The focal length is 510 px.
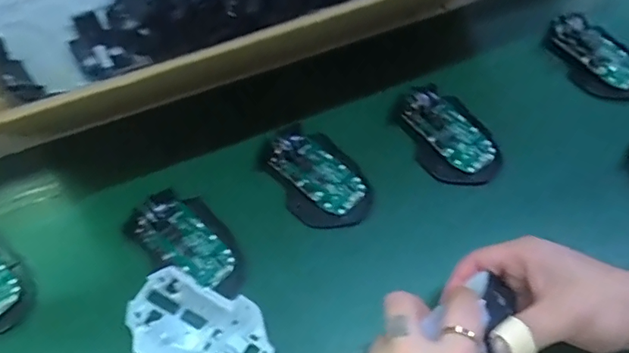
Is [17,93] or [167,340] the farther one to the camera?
[17,93]

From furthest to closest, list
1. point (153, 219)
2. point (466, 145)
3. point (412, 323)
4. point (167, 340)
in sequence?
point (466, 145)
point (153, 219)
point (167, 340)
point (412, 323)

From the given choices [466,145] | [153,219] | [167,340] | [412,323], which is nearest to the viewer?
[412,323]

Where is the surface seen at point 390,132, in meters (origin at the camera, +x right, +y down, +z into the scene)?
(0.075, -0.043, 0.498)

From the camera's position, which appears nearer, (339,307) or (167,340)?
(167,340)

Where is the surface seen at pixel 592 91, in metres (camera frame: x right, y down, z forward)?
(0.284, -0.087, 0.520)

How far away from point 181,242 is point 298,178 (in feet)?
0.389

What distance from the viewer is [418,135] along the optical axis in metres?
0.488

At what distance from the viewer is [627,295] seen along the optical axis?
0.322m

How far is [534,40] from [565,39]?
82mm

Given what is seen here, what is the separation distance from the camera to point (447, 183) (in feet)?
1.541

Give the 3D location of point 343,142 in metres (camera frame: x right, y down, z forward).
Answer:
(0.028, -0.032, 0.486)

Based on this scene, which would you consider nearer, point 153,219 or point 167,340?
point 167,340

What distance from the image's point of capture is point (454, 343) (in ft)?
0.936

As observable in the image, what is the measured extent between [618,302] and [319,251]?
0.741 ft

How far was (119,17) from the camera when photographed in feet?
1.701

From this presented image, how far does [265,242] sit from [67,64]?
27.9cm

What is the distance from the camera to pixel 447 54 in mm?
607

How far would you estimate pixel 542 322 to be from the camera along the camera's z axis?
0.319 metres

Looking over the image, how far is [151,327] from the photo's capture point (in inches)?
15.37

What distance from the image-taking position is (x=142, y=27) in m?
0.523

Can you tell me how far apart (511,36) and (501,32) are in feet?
0.043

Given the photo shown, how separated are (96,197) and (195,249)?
0.161 metres
